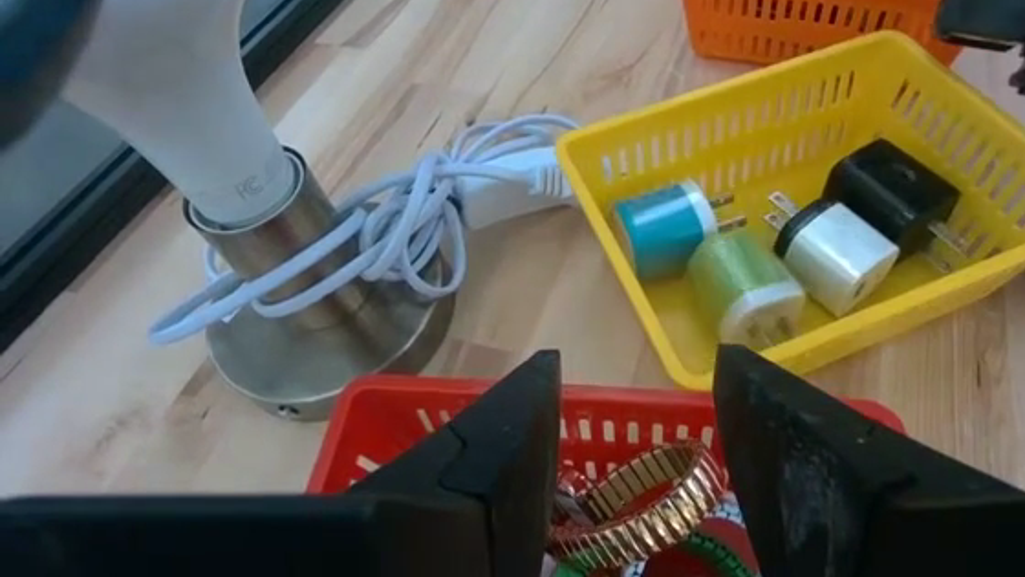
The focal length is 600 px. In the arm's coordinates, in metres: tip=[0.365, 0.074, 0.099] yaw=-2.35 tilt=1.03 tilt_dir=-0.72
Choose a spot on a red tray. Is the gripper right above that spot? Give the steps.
Red tray: pixel (412, 422)
Where the gripper would land: (657, 536)
Error right in the image ≈ -0.071 m
Error up in the image ≈ 0.022 m
Image right, in the arm's axes = (cos(yaw), sin(yaw)) = (cos(-2.35), sin(-2.35)) = (-0.703, -0.711)
Image up, in the arm's axes = (-sin(yaw), cos(yaw)) = (0.711, -0.703)
Move = error right * image right + error up * image up = -0.071 * (-0.703, -0.711) + 0.022 * (0.711, -0.703) = (0.066, 0.035) m
Target = tip + move = (0.365, 0.074) + (0.066, 0.035) = (0.431, 0.109) m
Distance to move = sqrt(0.066^2 + 0.035^2) = 0.075 m
Lined up (within 0.02 m)? 0.075 >= 0.02, so no
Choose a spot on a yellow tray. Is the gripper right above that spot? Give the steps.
Yellow tray: pixel (769, 85)
Where the gripper would land: (657, 536)
Error right in the image ≈ 0.057 m
Error up in the image ≈ 0.150 m
Image right, in the arm's axes = (cos(yaw), sin(yaw)) = (cos(-2.35), sin(-2.35)) = (-0.703, -0.711)
Image up, in the arm's axes = (-sin(yaw), cos(yaw)) = (0.711, -0.703)
Move = error right * image right + error up * image up = 0.057 * (-0.703, -0.711) + 0.150 * (0.711, -0.703) = (0.067, -0.146) m
Target = tip + move = (0.365, 0.074) + (0.067, -0.146) = (0.432, -0.072) m
Distance to move = sqrt(0.067^2 + (-0.146)^2) = 0.161 m
Lined up (within 0.02 m)? 0.161 >= 0.02, so no
